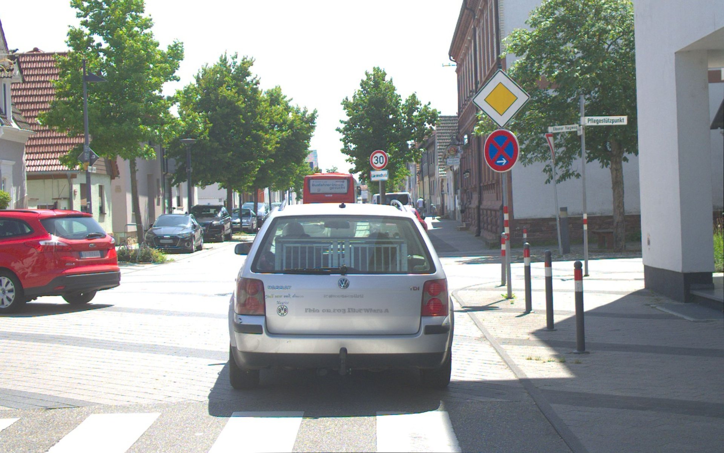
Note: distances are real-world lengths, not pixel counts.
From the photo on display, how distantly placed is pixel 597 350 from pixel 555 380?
71.5 inches

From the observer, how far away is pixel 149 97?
4005 centimetres

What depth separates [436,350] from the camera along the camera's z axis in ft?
29.6

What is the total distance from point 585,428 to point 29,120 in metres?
33.4

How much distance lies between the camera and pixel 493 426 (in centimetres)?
853

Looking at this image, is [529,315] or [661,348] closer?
[661,348]

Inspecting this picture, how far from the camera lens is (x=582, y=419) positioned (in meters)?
8.66

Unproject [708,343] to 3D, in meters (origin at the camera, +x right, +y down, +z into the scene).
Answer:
(3.35, 1.16, 12.42)

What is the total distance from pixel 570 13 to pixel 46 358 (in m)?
29.7

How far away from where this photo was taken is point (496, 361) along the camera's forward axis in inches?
465

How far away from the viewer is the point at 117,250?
1872 centimetres

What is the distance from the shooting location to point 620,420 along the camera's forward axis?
28.1 ft

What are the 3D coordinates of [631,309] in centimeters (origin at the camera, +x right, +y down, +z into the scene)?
(340, 109, 1618)

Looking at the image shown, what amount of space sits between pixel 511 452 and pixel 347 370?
5.65ft

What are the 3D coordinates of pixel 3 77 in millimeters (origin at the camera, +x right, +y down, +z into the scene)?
(-10527, -4231, 38169)

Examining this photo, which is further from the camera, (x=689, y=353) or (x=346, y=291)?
(x=689, y=353)

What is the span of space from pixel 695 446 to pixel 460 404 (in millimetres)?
2255

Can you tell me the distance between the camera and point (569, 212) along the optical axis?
39.9 m

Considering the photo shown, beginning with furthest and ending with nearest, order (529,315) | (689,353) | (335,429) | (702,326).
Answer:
(529,315) > (702,326) > (689,353) > (335,429)

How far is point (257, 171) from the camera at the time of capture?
2552 inches

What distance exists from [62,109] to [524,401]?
41.2m

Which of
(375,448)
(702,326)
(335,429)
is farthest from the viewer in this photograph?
(702,326)

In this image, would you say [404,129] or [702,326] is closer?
[702,326]
